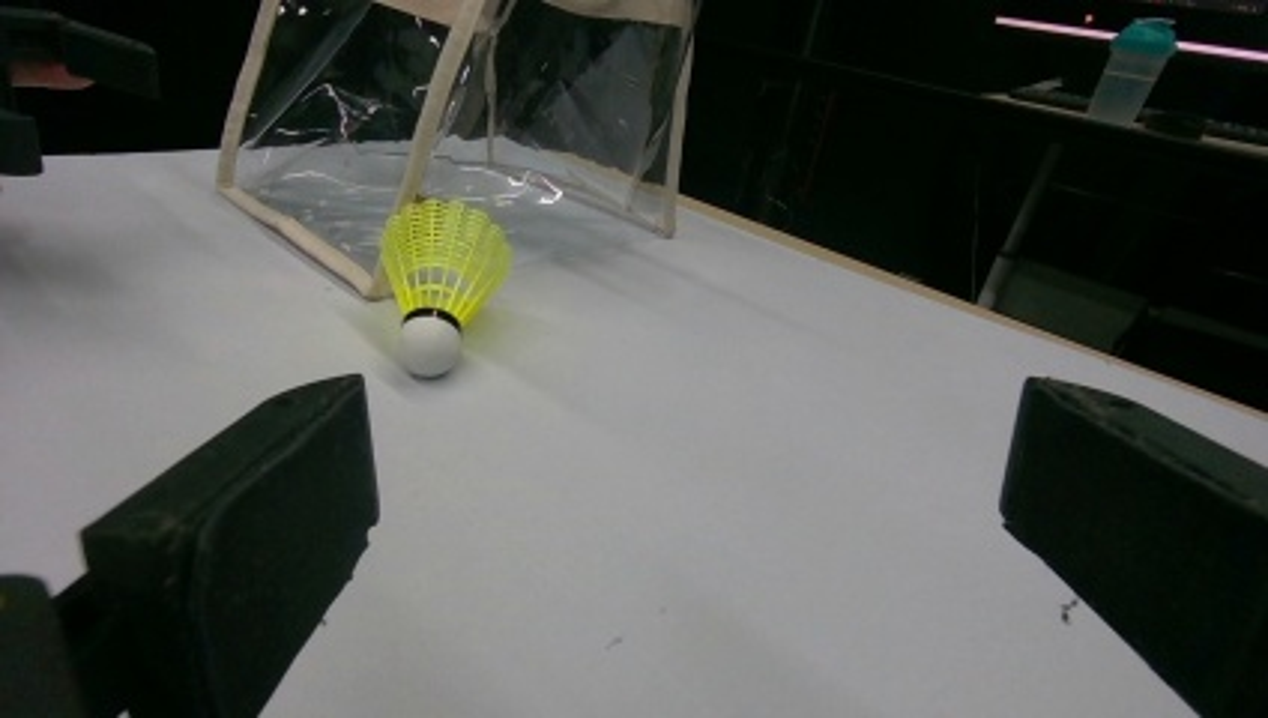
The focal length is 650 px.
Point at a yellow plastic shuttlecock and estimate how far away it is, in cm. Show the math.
Position in the image: (447, 249)
Edges: (395, 294), (506, 272)
Apparent size = sqrt((506 - 395)^2 + (294 - 272)^2) = 113 px
True size: about 5.6 cm
Depth = focal length * true size / apparent size = 650 * 5.6 / 113 = 32.2 cm
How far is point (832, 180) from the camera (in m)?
1.885
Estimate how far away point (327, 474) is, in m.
0.073
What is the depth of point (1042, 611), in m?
0.221
